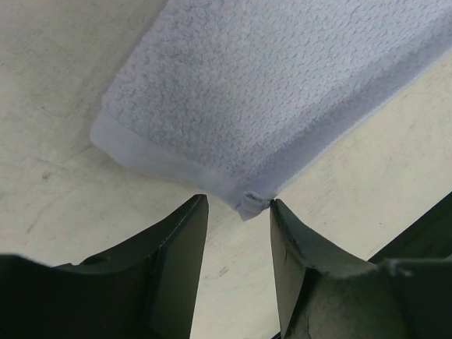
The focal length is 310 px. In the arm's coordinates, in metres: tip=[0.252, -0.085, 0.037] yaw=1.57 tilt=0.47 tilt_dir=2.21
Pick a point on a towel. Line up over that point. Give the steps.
Towel: pixel (250, 74)
Spot straight below the gripper: (224, 181)
Offset right in the picture ≈ 0.015 m
Offset up in the picture ≈ 0.056 m
Picture right, in the arm's axes = (cos(yaw), sin(yaw)) = (cos(1.57), sin(1.57)) = (0.001, 1.000)
Picture up, in the arm's axes = (-sin(yaw), cos(yaw)) = (-1.000, 0.001)
Move = offset right × picture right + offset up × picture up = 0.015 × (0.001, 1.000) + 0.056 × (-1.000, 0.001) = (-0.056, 0.015) m
Goal = tip + move = (0.252, -0.085) + (-0.056, 0.015) = (0.196, -0.070) m
Distance to move = √((-0.056)² + 0.015²) = 0.058 m
Lined up before moving (within 0.02 m)? 0.058 ≥ 0.02, so no
